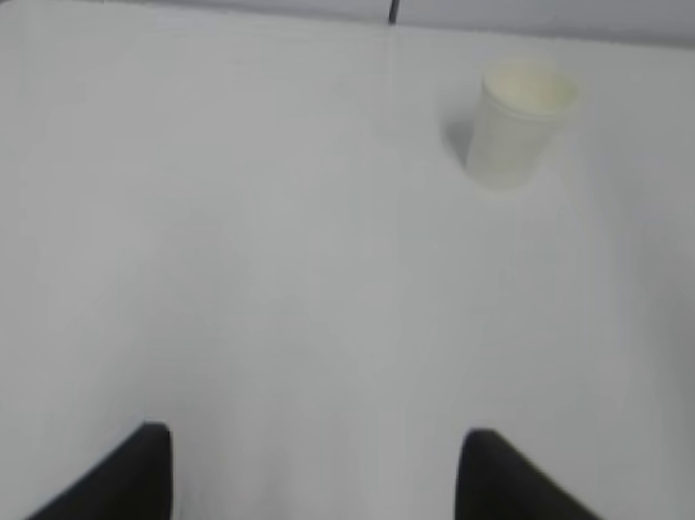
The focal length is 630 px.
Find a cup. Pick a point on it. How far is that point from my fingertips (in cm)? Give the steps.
Where the fingertips would meet: pixel (321, 453), depth ≈ 12.0 cm
Cup: pixel (528, 99), depth ≈ 49.4 cm
Forward = object depth - fingertip depth = 49.4 - 12.0 = 37.4 cm
Right of the fingertips ≈ 16.8 cm
Down from the fingertips ≈ -17.7 cm
Straight-line distance = sqrt(forward^2 + right^2 + down^2) = sqrt(37.4^2 + 16.8^2 + (-17.7)^2) = 44.7 cm
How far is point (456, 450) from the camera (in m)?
0.373
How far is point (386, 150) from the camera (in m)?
0.544
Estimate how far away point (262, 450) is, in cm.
36.4
